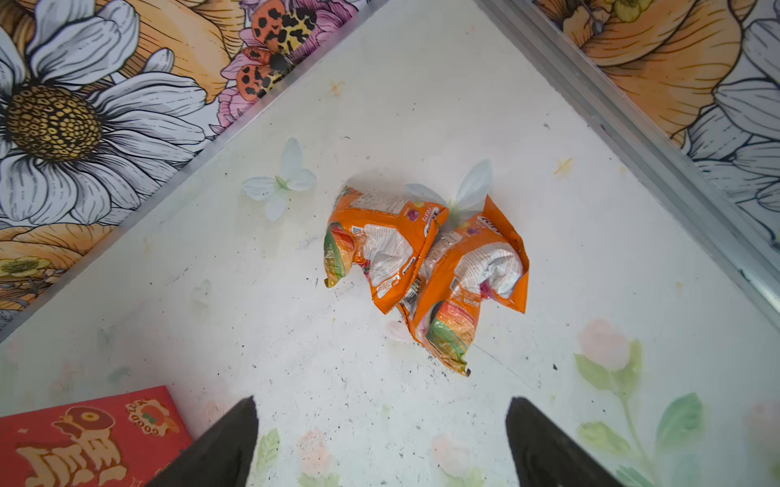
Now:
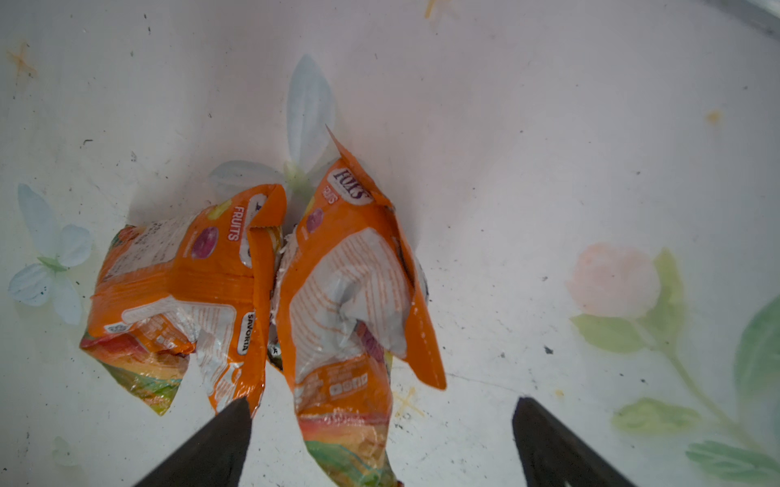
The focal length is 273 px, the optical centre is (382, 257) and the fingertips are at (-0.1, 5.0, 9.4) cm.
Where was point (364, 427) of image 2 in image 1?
[470, 324]
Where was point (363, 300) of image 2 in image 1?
[505, 264]
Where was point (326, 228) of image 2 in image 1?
[483, 235]
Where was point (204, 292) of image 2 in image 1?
[407, 235]
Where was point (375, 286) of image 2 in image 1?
[512, 261]
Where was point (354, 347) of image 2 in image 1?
[478, 289]
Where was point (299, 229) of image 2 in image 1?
[460, 231]
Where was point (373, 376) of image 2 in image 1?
[480, 306]
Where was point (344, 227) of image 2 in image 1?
[495, 238]
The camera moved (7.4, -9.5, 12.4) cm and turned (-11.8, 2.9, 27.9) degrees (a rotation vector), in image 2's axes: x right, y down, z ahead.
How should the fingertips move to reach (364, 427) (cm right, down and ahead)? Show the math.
In image 1: (470, 324)
Lens distortion: small
Corrected for the turn = (470, 324) rotated by (11.8, -2.9, -27.9) degrees = (462, 224)
Shift in y = 224 - 427 = -203 px
Pixels from centre = 224 - 257 = -33 px
Depth = (focal length * move down - pixels from centre * move ahead) / shift = (273 * (-9.5) - (-33) * 12.4) / (-203) = (-2593.5 - (-409.2)) / (-203) = -2184.3 / (-203) = 10.8 cm
Right of the camera ~ -0.7 cm
Down from the camera ~ 6.3 cm
From the fingertips = (right, down, depth) - fingertips = (-0.7, 6.3, 10.8) - (-0.1, 5.0, 9.4) = (-0.6, 1.3, 1.4) cm
Between the fingers? maybe
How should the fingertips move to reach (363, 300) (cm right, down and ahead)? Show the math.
In image 1: (505, 264)
Lens distortion: small
Corrected for the turn = (505, 264) rotated by (11.8, -2.9, -27.9) degrees = (469, 153)
Shift in y = 153 - 300 = -147 px
Pixels from centre = 153 - 257 = -104 px
Depth = (focal length * move down - pixels from centre * move ahead) / shift = (273 * (-9.5) - (-104) * 12.4) / (-147) = (-2593.5 - (-1289.6)) / (-147) = -1303.9 / (-147) = 8.9 cm
Right of the camera = (x - centre x) * depth / focal length = (363 - 382) * 8.9 / 273 = -0.6 cm
Down from the camera = (y - centre y) * depth / focal length = (300 - 257) * 8.9 / 273 = 1.4 cm
From the fingertips = (right, down, depth) - fingertips = (-0.6, 1.4, 8.9) - (-0.1, 5.0, 9.4) = (-0.5, -3.6, -0.5) cm
Between the fingers? no
